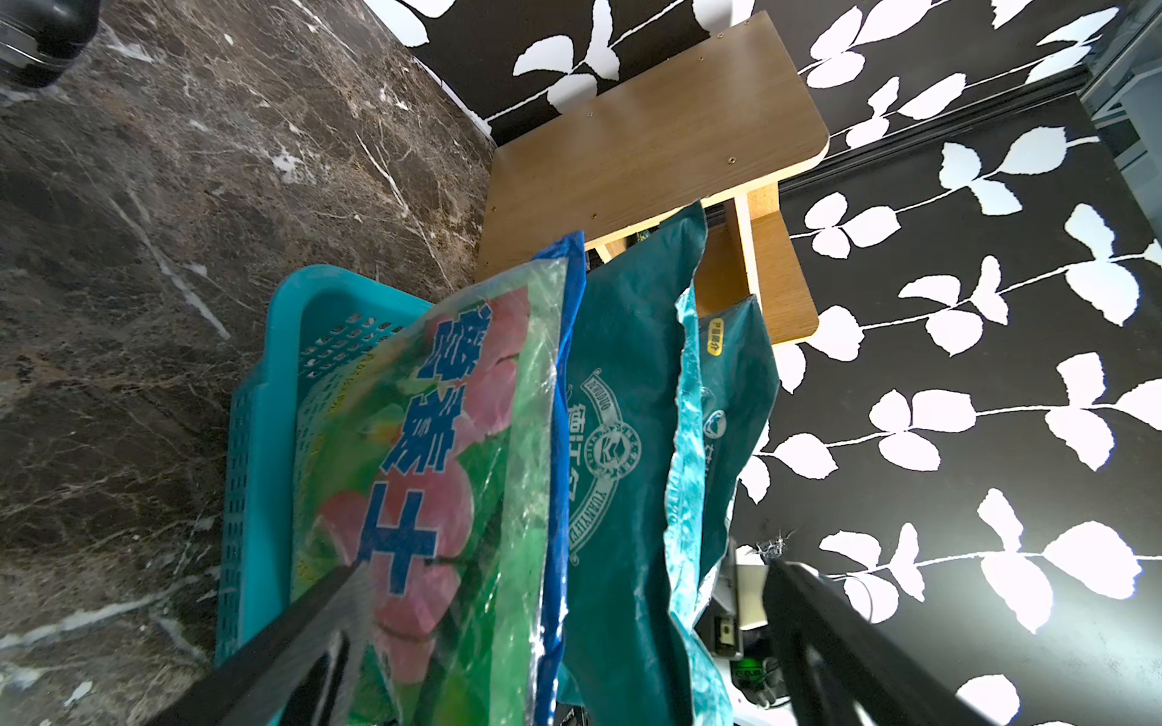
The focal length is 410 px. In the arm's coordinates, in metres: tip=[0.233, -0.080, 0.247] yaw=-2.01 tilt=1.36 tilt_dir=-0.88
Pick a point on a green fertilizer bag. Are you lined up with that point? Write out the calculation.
Green fertilizer bag: pixel (639, 674)
Where the gripper would land if it went straight down: (487, 589)
Offset right in the picture ≈ 0.056 m
Offset up in the picture ≈ -0.017 m
Picture right, in the arm's axes = (cos(yaw), sin(yaw)) = (cos(-2.01), sin(-2.01)) = (-0.425, -0.905)
Picture up, in the arm's axes = (-sin(yaw), cos(yaw)) = (0.905, -0.425)
Move = offset right × picture right + offset up × picture up = 0.056 × (-0.425, -0.905) + (-0.017) × (0.905, -0.425) = (-0.039, -0.043) m
New position = tip + move = (0.233, -0.080) + (-0.039, -0.043) = (0.194, -0.123) m
Length of the move = √((-0.039)² + (-0.043)²) = 0.058 m
Lined up (within 0.02 m)? 0.058 ≥ 0.02, so no
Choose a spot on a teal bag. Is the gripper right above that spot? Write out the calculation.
Teal bag: pixel (740, 376)
Where the gripper would land if it went straight down: (487, 589)
Offset right in the picture ≈ 0.162 m
Offset up in the picture ≈ 0.131 m
Picture right, in the arm's axes = (cos(yaw), sin(yaw)) = (cos(-2.01), sin(-2.01)) = (-0.425, -0.905)
Picture up, in the arm's axes = (-sin(yaw), cos(yaw)) = (0.905, -0.425)
Move = offset right × picture right + offset up × picture up = 0.162 × (-0.425, -0.905) + 0.131 × (0.905, -0.425) = (0.050, -0.202) m
New position = tip + move = (0.233, -0.080) + (0.050, -0.202) = (0.283, -0.282) m
Length of the move = √(0.050² + (-0.202)²) = 0.208 m
Lined up (within 0.02 m)? 0.208 ≥ 0.02, so no
